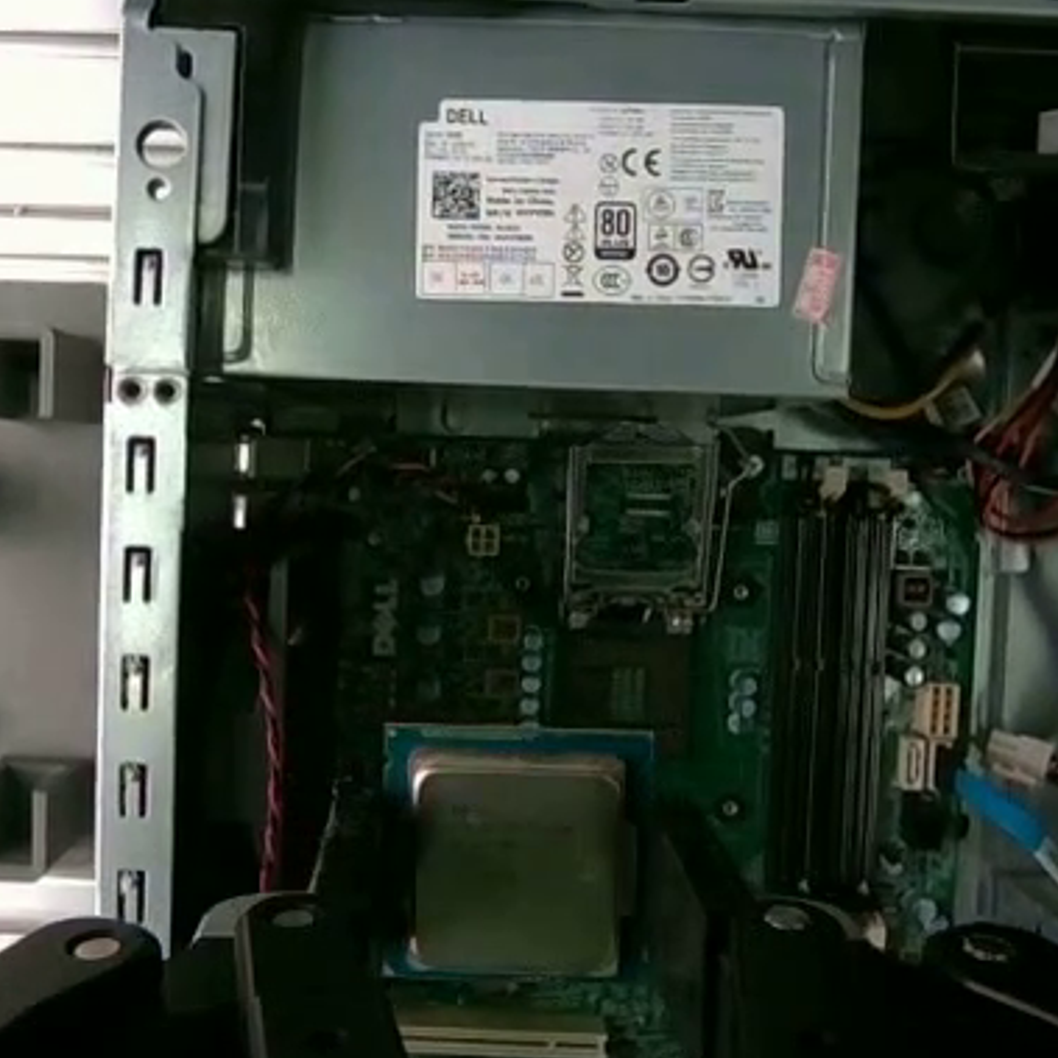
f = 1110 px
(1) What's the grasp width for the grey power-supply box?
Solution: 7.9 cm
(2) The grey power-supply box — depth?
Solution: 23.6 cm
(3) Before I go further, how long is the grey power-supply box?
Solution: 11.8 cm
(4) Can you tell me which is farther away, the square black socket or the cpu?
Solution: the square black socket
